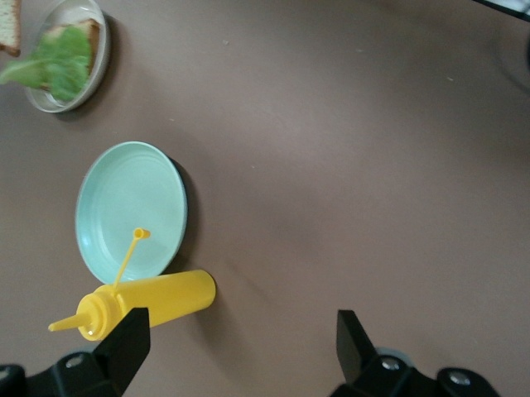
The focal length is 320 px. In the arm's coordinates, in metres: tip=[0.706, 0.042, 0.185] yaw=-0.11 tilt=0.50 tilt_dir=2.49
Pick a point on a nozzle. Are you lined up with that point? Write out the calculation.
Nozzle: pixel (78, 320)
Where the gripper would land: (331, 278)
Gap right in the image ≈ -0.166 m
Gap up in the image ≈ -0.023 m
Image right, in the arm's axes = (cos(yaw), sin(yaw)) = (cos(-0.11), sin(-0.11)) = (0.994, -0.110)
Image up, in the arm's axes = (-sin(yaw), cos(yaw)) = (0.110, 0.994)
Move = gap right · image right + gap up · image up = -0.166 · (0.994, -0.110) + (-0.023) · (0.110, 0.994) = (-0.168, -0.005) m
New position = tip + move = (0.706, 0.042) + (-0.168, -0.005) = (0.538, 0.037) m
Length of the move = √((-0.168)² + (-0.005)²) = 0.168 m
Lined up (within 0.02 m)? 0.168 ≥ 0.02, so no
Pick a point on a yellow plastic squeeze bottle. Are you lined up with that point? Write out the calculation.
Yellow plastic squeeze bottle: pixel (175, 295)
Where the gripper would land: (331, 278)
Gap right in the image ≈ -0.142 m
Gap up in the image ≈ -0.015 m
Image right, in the arm's axes = (cos(yaw), sin(yaw)) = (cos(-0.11), sin(-0.11)) = (0.994, -0.110)
Image up, in the arm's axes = (-sin(yaw), cos(yaw)) = (0.110, 0.994)
Move = gap right · image right + gap up · image up = -0.142 · (0.994, -0.110) + (-0.015) · (0.110, 0.994) = (-0.143, 0.001) m
New position = tip + move = (0.706, 0.042) + (-0.143, 0.001) = (0.563, 0.043) m
Length of the move = √((-0.143)² + 0.001²) = 0.143 m
Lined up (within 0.02 m)? 0.143 ≥ 0.02, so no
